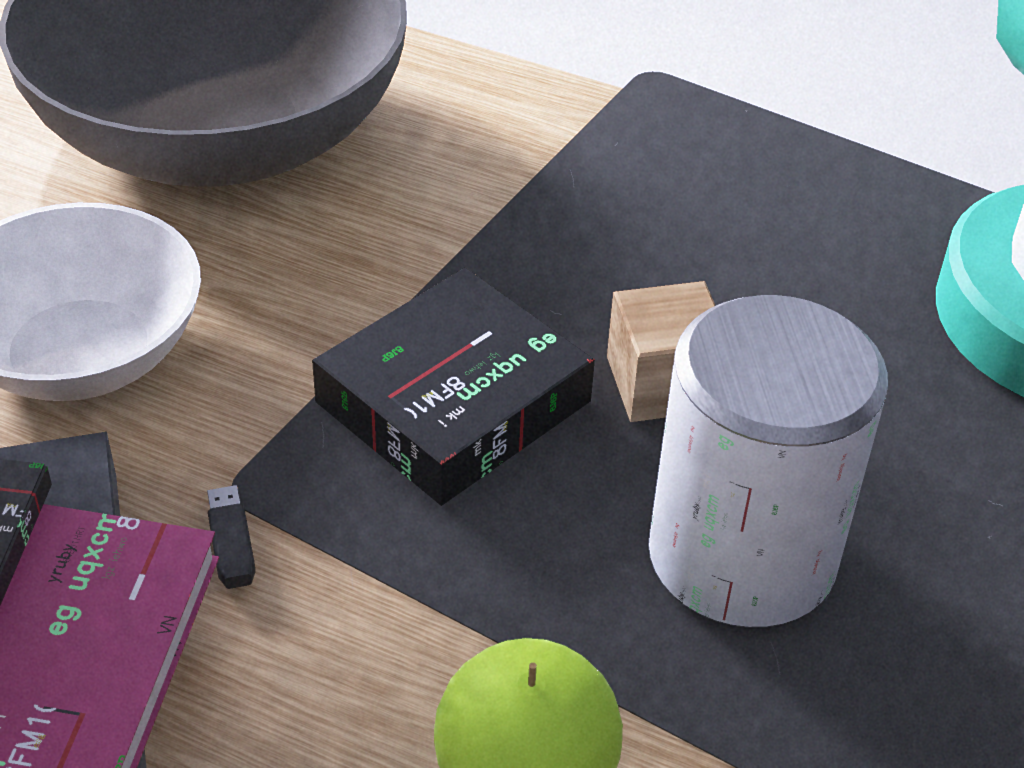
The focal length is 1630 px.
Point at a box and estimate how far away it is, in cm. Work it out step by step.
Location: (453, 383)
Edges: (364, 441), (538, 319)
Span in pixels = √((538 − 364)² + (441 − 319)²) = 213 px
Real span ≈ 9.2 cm
Depth = focal length × real span / span in pixels = 1630 × 9.2 / 213 = 70.4 cm
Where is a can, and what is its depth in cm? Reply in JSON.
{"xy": [763, 458], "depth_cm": 54.9}
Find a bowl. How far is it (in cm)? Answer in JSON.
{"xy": [89, 298], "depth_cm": 73.3}
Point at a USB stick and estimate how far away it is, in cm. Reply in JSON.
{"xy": [231, 537], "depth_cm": 63.0}
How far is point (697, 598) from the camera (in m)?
0.61
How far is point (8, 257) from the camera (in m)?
0.72
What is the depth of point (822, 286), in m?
0.76
